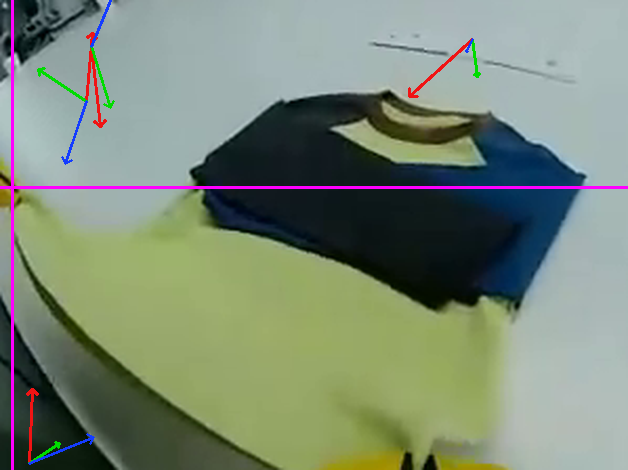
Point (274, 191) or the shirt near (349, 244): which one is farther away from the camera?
point (274, 191)
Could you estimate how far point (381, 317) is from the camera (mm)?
approx. 265 millimeters
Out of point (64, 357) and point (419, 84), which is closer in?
point (64, 357)
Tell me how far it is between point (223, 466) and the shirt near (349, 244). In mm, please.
approx. 178 millimeters
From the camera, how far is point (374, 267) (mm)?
approx. 304 millimeters
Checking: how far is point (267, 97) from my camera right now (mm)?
approx. 537 millimeters
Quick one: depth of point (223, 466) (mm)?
approx. 242 millimeters
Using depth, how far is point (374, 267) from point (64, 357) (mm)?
approx. 279 millimeters
